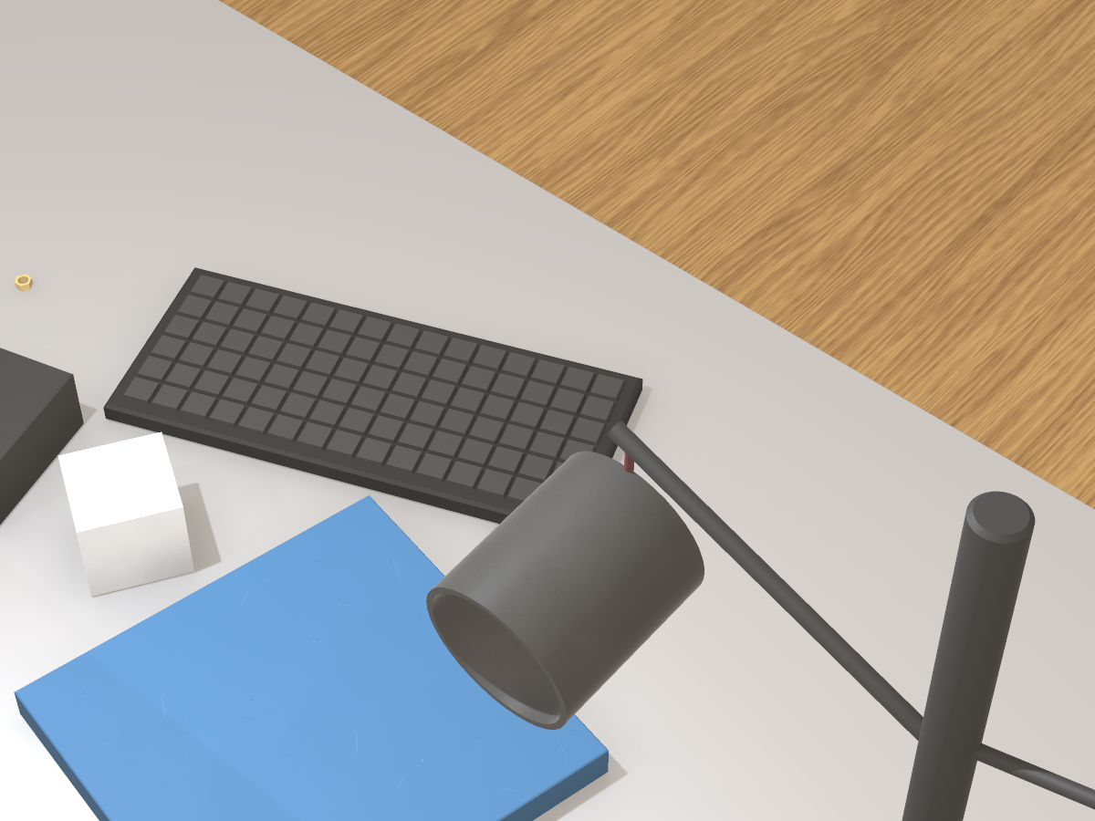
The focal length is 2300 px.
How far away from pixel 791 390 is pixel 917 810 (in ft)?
1.91

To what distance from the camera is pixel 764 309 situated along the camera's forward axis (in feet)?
9.03

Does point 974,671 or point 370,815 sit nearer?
point 974,671

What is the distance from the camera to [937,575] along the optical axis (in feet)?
4.34

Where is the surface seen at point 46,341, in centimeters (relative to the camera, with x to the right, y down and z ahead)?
(-31.5, -4.3, 144.9)

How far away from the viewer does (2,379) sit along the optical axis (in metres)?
1.36

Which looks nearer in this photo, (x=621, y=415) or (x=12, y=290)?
(x=621, y=415)

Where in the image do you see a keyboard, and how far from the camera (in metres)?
(367, 396), 1.394 metres

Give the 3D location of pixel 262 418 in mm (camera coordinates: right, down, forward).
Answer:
(-171, 5, 1381)

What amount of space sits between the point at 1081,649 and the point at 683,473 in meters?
0.25

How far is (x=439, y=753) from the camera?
121.2 centimetres

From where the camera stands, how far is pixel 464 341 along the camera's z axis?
1425mm

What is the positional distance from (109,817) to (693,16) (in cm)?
213.5

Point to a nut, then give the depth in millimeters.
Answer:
(22, 280), 1484 millimeters

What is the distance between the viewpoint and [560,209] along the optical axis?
60.38 inches

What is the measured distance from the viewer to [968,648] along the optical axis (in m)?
0.78

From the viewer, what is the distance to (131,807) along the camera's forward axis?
1.19 m

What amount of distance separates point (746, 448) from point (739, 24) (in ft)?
6.00

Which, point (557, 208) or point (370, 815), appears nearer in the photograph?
point (370, 815)
